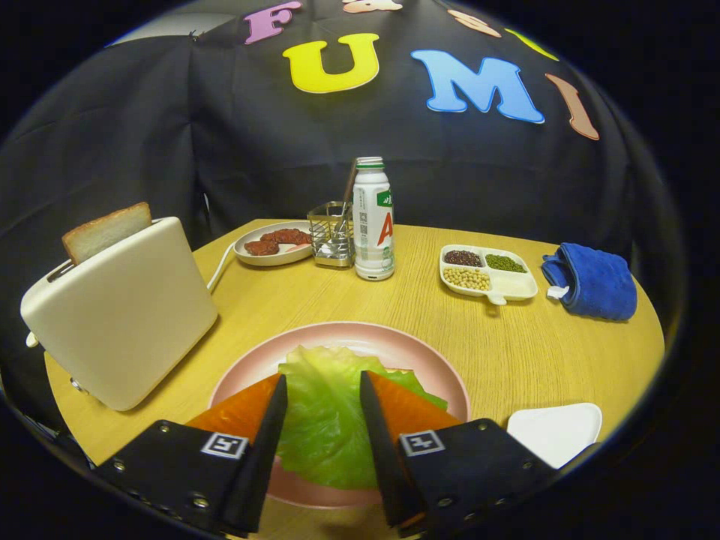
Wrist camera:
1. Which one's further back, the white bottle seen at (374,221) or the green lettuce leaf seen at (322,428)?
the white bottle
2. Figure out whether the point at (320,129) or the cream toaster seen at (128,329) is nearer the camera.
the cream toaster seen at (128,329)
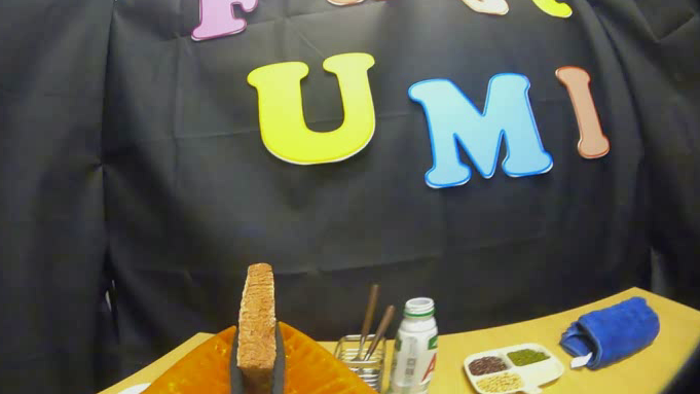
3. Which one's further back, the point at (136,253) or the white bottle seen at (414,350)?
the point at (136,253)
